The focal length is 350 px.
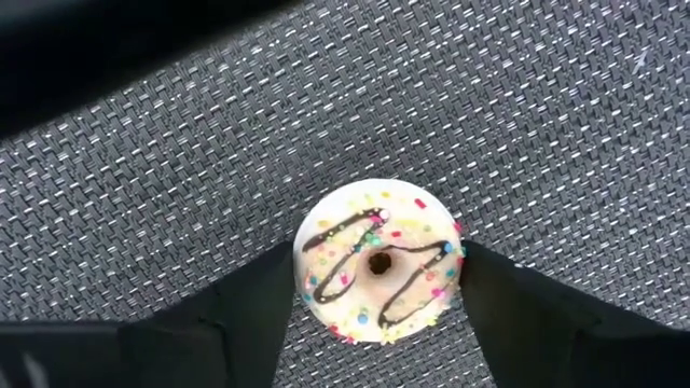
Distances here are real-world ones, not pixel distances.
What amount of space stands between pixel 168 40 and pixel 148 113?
0.83 inches

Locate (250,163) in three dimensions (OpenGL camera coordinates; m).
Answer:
(-0.029, 0.010, -0.105)

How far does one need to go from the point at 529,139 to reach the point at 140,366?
0.372ft

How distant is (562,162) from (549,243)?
0.028m

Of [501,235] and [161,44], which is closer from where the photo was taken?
[161,44]

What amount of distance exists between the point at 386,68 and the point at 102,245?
103 mm

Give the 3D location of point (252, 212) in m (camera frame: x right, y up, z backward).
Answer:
(-0.030, -0.005, -0.109)

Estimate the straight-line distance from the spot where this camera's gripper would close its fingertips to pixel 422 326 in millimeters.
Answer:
23

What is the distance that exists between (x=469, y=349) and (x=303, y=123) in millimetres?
101

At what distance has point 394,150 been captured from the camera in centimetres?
10.7

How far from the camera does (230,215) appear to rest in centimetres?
10.9

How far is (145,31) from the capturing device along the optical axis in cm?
9.3

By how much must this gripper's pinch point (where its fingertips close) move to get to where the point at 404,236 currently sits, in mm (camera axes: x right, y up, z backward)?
(5, 9, 15)

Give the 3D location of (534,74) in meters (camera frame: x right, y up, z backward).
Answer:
(0.056, 0.037, -0.104)

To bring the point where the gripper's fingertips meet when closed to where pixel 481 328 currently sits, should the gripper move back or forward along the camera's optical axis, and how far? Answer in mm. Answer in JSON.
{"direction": "back", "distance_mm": 19}

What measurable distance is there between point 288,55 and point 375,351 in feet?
0.340

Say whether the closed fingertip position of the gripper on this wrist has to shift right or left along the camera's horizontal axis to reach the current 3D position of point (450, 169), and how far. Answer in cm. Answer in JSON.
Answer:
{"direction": "right", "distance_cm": 2.2}

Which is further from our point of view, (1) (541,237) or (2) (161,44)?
(1) (541,237)

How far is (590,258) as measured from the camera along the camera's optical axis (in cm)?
12.3

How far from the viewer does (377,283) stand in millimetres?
97

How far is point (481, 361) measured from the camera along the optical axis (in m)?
0.132

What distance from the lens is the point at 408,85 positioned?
10.2 centimetres

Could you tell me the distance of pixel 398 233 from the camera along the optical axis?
95 millimetres

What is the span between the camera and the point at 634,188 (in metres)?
0.116
